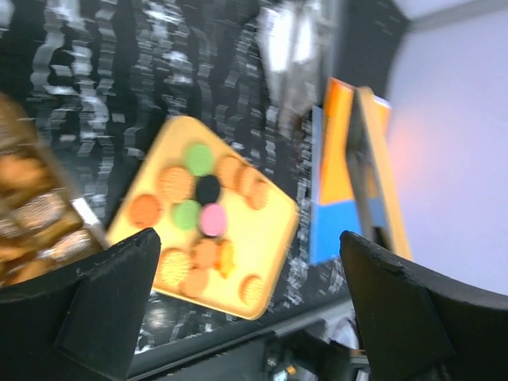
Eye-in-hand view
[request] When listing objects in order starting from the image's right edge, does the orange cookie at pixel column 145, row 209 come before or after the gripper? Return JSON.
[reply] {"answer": "after"}
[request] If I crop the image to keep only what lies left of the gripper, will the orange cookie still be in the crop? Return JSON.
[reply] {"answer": "yes"}
